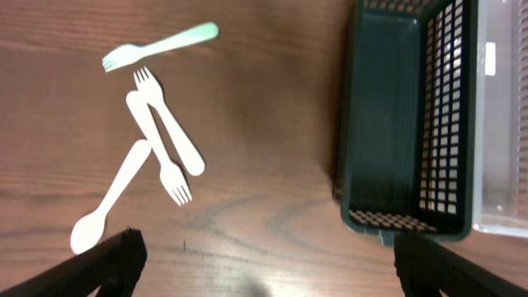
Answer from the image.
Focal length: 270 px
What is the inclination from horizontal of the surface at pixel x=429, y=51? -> 86°
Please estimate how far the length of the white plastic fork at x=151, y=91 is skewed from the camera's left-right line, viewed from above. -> 58°
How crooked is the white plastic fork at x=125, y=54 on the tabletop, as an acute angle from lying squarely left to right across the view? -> 19°
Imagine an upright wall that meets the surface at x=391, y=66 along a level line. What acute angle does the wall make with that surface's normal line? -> 0°
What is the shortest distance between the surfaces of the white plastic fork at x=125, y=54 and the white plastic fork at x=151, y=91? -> 10 millimeters
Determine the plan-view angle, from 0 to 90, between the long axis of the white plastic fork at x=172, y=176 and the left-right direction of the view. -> 62°
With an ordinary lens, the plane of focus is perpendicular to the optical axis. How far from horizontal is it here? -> 6°
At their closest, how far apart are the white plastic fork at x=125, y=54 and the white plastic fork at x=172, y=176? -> 36 millimeters
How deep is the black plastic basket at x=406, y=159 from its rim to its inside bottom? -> 87 millimeters
